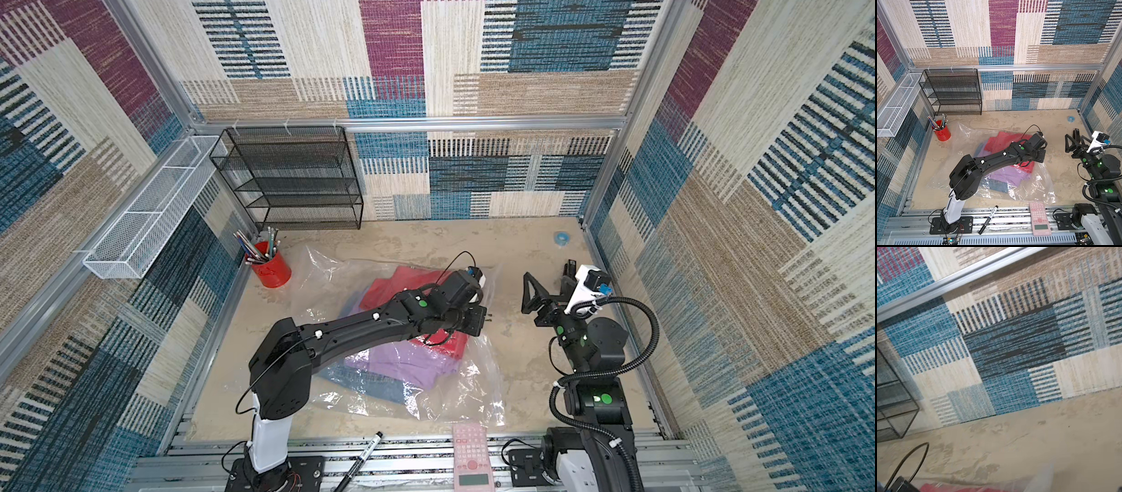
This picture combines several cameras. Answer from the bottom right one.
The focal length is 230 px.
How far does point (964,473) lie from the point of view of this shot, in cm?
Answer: around 57.4 cm
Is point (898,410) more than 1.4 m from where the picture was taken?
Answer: no
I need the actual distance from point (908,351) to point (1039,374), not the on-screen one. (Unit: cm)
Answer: around 39.7 cm
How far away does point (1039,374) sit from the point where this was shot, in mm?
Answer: around 659 mm
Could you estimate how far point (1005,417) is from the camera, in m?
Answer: around 0.699 m
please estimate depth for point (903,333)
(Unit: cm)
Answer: around 67.3 cm
